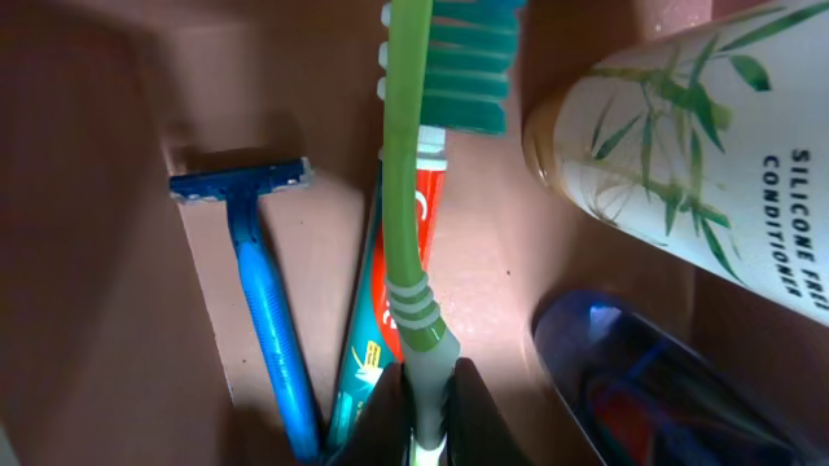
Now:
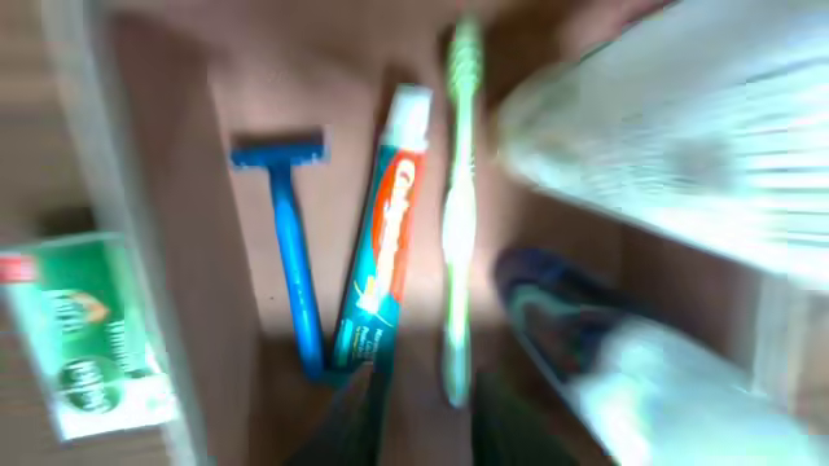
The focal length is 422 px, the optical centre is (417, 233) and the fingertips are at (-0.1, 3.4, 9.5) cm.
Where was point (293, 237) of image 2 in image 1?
[267, 293]
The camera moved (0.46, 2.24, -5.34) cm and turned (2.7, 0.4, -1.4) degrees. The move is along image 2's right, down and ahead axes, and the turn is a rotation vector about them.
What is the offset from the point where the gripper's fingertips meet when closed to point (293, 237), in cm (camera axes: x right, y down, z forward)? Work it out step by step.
Match in image 1: (267, 293)
Lens distortion: small
With the camera's turn undone = (267, 293) rotated by (-2.7, -0.4, 1.4) degrees = (261, 310)
Shift in y = 310 - 237 = 73 px
Pixels from centre = 310 - 233 = 77 px
Depth = (focal length · move down - pixels from centre · move ahead) / shift = (422 · 2.24 - 77 · (-5.34)) / 73 = (945.28 - (-411.18)) / 73 = 1356.46 / 73 = 18.6 cm
Right of the camera = (x - centre x) · depth / focal length = (293 - 417) · 18.6 / 422 = -5.5 cm
Down from the camera = (y - centre y) · depth / focal length = (237 - 233) · 18.6 / 422 = 0.2 cm
From the fingertips = (right, down, depth) - fingertips = (-5.5, 0.2, 18.6) - (-0.1, 3.4, 9.5) = (-5.4, -3.2, 9.1) cm
Is that point where the fingertips would close? no
